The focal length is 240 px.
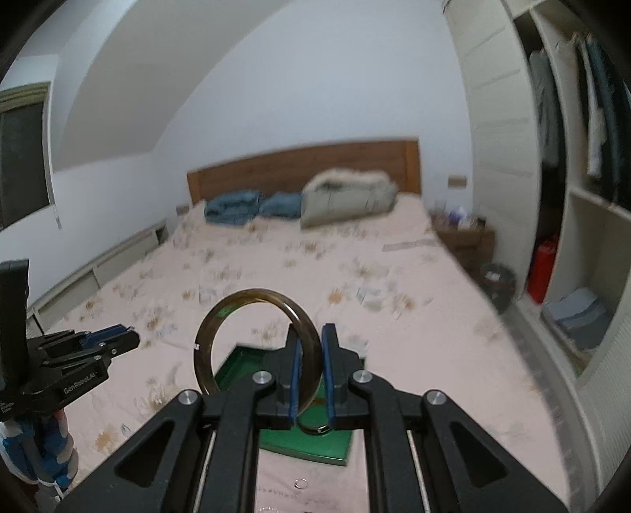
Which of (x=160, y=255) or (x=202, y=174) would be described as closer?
(x=160, y=255)

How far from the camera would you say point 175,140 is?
5.542 ft

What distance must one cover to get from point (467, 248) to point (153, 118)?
259.3 cm

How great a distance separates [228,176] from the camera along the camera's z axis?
1737mm

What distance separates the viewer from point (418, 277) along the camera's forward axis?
0.741m

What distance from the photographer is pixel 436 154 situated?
4.727 ft

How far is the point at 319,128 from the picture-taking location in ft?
4.965

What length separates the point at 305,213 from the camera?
1.286 m

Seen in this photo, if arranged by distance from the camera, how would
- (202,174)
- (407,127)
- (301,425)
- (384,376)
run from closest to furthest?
(301,425) < (384,376) < (407,127) < (202,174)

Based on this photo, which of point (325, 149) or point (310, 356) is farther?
point (325, 149)

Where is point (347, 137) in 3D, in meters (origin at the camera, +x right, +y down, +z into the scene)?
(0.244, -0.890, 1.511)

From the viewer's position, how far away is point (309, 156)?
5.182ft

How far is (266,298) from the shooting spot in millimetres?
128

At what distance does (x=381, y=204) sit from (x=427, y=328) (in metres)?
0.835

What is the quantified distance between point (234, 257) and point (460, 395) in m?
1.043

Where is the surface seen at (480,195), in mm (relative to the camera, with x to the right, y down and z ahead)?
(1236, -519, 1423)

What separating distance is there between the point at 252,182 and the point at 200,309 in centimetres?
126.6
